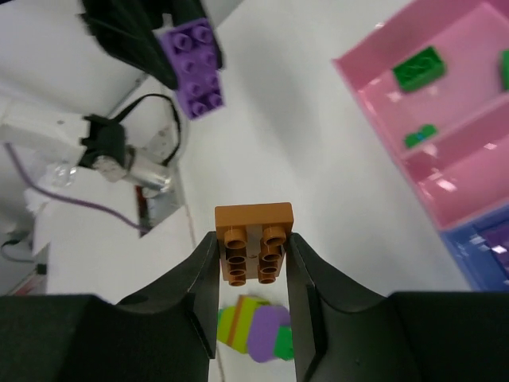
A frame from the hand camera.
### Judging by the image, how wide do you think the purple brick at (189, 49) is?
0.029 m

### Camera-to-narrow pink bin at (456, 170) range?
0.312 m

### How far away does the purple brick at (189, 49) sit from the point where this was shot?
0.205 m

